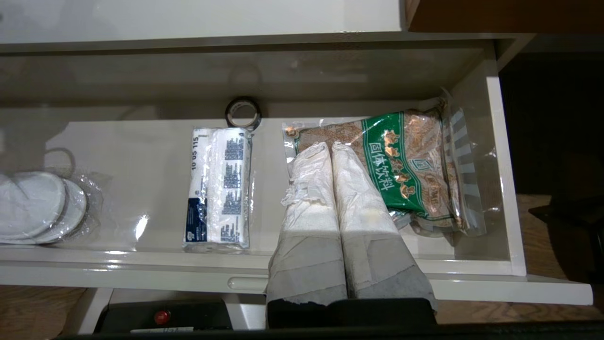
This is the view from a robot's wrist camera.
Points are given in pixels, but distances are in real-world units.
The distance from the point at column 149, row 204 to the point at column 389, row 190 is 0.393 metres.
The distance between the lens and the point at column 149, row 204 is 0.513 metres.
The distance from the camera to the point at column 71, row 148 comes out to 0.546 metres.
The distance from the camera to the point at column 573, row 291 is 0.289 metres.
The distance between the lens and the point at column 352, row 24 is 0.334 metres.
From the camera's viewpoint, the farther of the point at column 51, row 293 and the point at column 489, row 203 is the point at column 51, row 293.
The distance from the camera to the point at column 389, row 190 is 0.429 metres.
